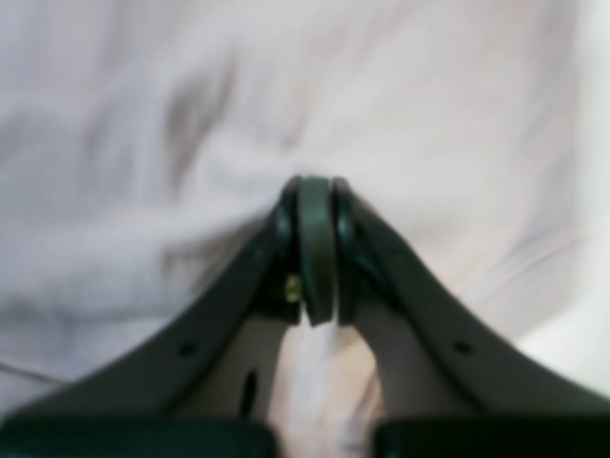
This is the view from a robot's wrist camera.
From the lens, point (157, 38) is about 131 millimeters away.
The camera is separated from point (46, 349) by 144 millimeters.
A string stretched from point (70, 166) to point (406, 154) would measure 129 millimeters.
The real-world distance between point (463, 109) and point (157, 38) is approximately 118 millimeters.
In this image, the depth of point (440, 39) is roughly 128 millimeters.
